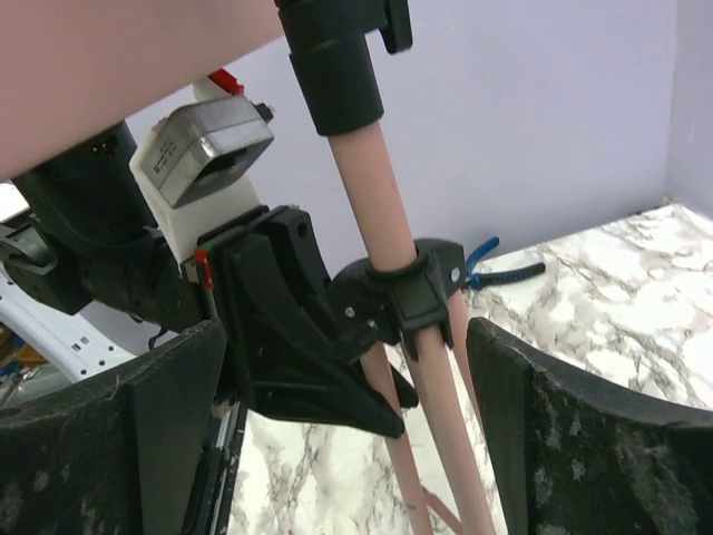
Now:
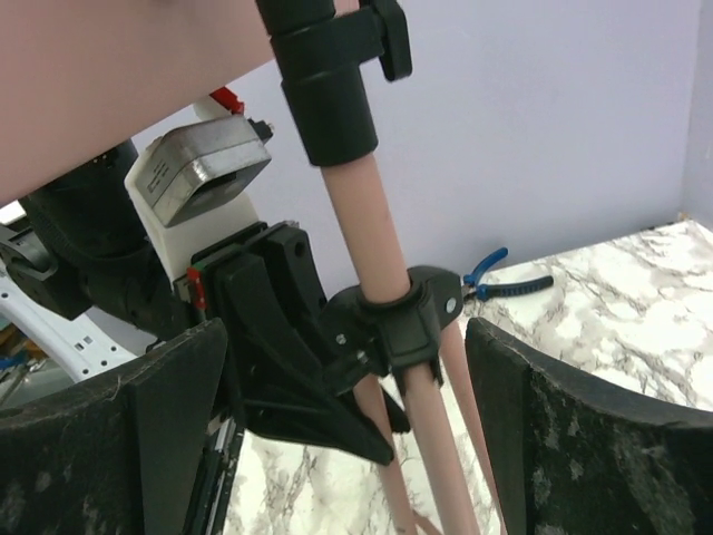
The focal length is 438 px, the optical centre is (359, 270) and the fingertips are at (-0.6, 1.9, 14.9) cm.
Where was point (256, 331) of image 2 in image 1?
[266, 309]
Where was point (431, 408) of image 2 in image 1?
[441, 371]
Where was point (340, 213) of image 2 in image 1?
[347, 182]
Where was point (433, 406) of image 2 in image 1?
[443, 369]
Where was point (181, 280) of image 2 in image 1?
[188, 261]
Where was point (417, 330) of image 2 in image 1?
[426, 294]
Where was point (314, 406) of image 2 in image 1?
[323, 383]
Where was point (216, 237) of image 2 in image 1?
[221, 220]
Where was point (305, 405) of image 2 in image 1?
[314, 383]
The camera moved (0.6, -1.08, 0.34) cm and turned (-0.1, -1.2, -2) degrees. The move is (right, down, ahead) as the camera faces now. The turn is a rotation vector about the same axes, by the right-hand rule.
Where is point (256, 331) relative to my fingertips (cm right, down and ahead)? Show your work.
Match in image 1: (266, 309)
Lens distortion: small
Without the rotation = (266, 309) rotated by (0.1, 1.2, 2) degrees = (274, 305)
Shift in y = 305 - 331 = -26 px
Pixels from centre = 305 - 270 = 35 px
Depth = (focal length * move down - pixels from centre * move ahead) / shift = (438 * (-1.08) - 35 * 0.34) / (-26) = (-473.04 - 11.9) / (-26) = -484.94 / (-26) = 18.7 cm
Right of the camera = (x - centre x) * depth / focal length = (256 - 359) * 18.7 / 438 = -4.4 cm
Down from the camera = (y - centre y) * depth / focal length = (331 - 270) * 18.7 / 438 = 2.6 cm
From the fingertips = (right, down, depth) - fingertips = (-4.4, 2.6, 18.7) - (-0.6, 1.9, 14.9) = (-3.8, 0.7, 3.8) cm
Between the fingers? no
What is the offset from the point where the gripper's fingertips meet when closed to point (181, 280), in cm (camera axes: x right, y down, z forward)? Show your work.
Match in image 1: (188, 261)
Lens distortion: small
Without the rotation = (188, 261) rotated by (0.1, 1.2, 2) degrees = (199, 255)
Shift in y = 255 - 280 = -25 px
Pixels from centre = 255 - 270 = -15 px
Depth = (focal length * move down - pixels from centre * move ahead) / shift = (438 * (-1.08) - (-15) * 0.34) / (-25) = (-473.04 - (-5.1)) / (-25) = -467.94 / (-25) = 18.7 cm
Right of the camera = (x - centre x) * depth / focal length = (181 - 359) * 18.7 / 438 = -7.6 cm
Down from the camera = (y - centre y) * depth / focal length = (280 - 270) * 18.7 / 438 = 0.4 cm
From the fingertips = (right, down, depth) - fingertips = (-7.6, 0.4, 18.7) - (-0.6, 1.9, 14.9) = (-7.0, -1.5, 3.8) cm
Between the fingers? no
